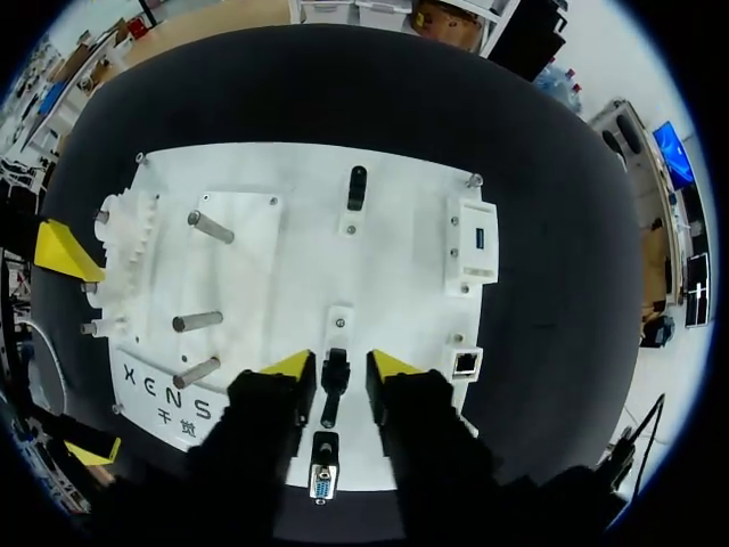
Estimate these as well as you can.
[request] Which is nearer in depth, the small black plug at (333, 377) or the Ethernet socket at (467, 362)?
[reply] The small black plug.
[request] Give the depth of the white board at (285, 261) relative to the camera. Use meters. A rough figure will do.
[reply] 0.14 m.
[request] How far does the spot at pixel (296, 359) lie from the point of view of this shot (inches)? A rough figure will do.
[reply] 4 in.
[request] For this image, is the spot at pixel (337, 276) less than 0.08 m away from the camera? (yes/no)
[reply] No.
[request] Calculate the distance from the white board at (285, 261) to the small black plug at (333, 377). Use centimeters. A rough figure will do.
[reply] 8 cm.
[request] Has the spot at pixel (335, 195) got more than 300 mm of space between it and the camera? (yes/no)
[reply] No.
